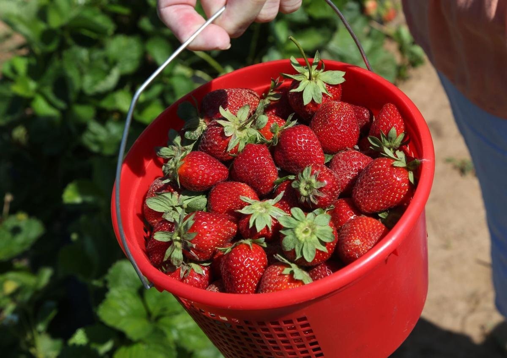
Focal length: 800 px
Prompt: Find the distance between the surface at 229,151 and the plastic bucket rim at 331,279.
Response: 0.160 m.

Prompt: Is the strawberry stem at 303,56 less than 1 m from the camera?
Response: Yes.

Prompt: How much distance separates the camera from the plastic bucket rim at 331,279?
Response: 0.483 m.

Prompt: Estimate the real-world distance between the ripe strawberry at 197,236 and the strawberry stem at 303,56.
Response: 0.151 m.

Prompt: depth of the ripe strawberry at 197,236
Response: 0.553 m.

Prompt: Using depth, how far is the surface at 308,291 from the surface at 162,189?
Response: 0.173 m.

